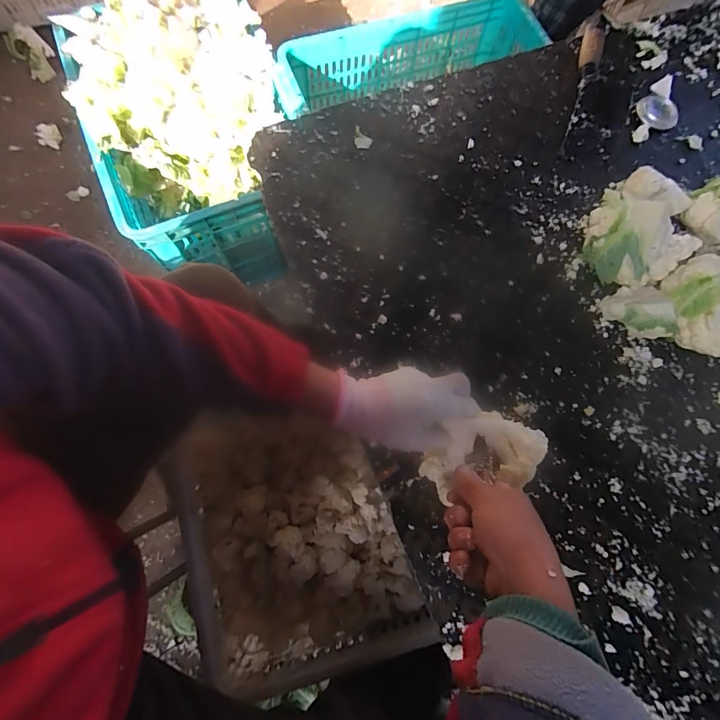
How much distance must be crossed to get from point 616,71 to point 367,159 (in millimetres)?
438

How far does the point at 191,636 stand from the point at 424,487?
0.607 m

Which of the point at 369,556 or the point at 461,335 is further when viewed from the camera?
the point at 369,556

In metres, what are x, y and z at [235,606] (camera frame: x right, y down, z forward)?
(-0.178, 0.352, 0.534)

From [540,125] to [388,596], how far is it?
74.7 cm

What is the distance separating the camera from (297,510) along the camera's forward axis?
1.777 ft

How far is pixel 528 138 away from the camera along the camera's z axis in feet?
1.871

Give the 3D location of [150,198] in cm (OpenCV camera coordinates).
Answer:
(-42.8, -33.0, 76.4)

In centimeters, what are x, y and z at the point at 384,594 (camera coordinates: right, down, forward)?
(3.6, 34.3, 54.6)

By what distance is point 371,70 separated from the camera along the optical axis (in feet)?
2.776

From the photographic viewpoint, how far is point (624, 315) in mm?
456

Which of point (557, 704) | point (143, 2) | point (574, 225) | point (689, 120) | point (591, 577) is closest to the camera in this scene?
point (557, 704)

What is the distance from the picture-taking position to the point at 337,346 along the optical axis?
1.566 feet

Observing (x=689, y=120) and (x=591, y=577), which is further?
(x=689, y=120)

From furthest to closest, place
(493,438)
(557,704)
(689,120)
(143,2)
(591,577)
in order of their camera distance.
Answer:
(143,2), (689,120), (591,577), (493,438), (557,704)

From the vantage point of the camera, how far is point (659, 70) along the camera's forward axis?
61.3cm

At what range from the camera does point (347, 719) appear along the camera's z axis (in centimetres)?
41.2

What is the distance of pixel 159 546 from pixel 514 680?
0.753 meters

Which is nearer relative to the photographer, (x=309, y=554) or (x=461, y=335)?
(x=461, y=335)

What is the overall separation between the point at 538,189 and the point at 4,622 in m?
0.652

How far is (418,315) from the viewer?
0.487 m

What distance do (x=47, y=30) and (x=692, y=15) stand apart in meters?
1.476

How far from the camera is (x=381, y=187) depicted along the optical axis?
535 millimetres
